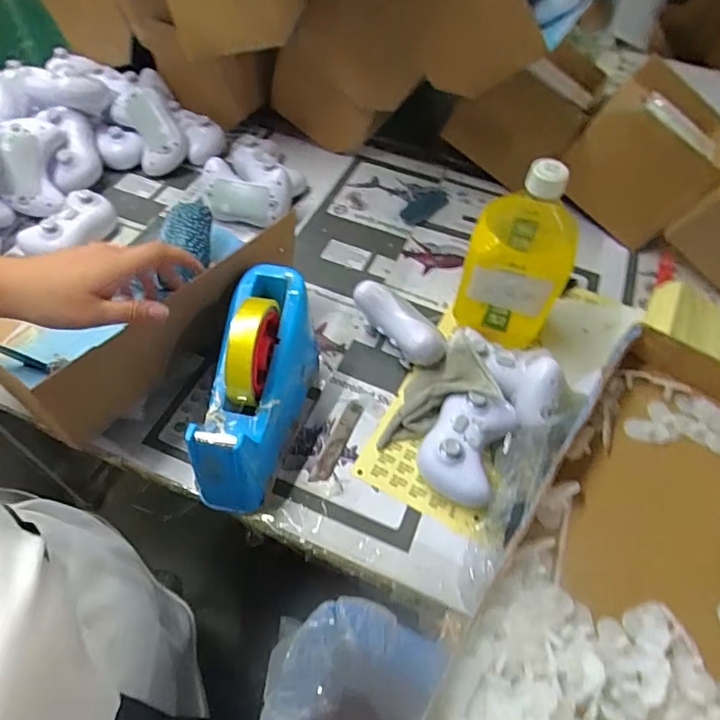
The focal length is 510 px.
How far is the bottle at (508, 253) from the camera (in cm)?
50.6
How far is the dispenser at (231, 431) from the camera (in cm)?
45.2
